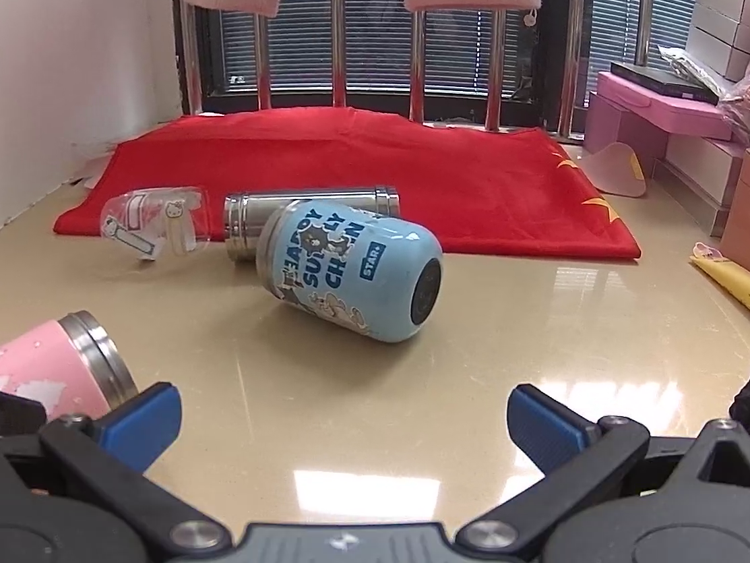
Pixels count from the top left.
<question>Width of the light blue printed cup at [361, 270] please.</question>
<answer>Around 7.8 cm</answer>
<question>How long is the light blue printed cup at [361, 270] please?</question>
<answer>Around 13.2 cm</answer>
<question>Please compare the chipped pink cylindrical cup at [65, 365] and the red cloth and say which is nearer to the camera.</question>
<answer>The chipped pink cylindrical cup</answer>
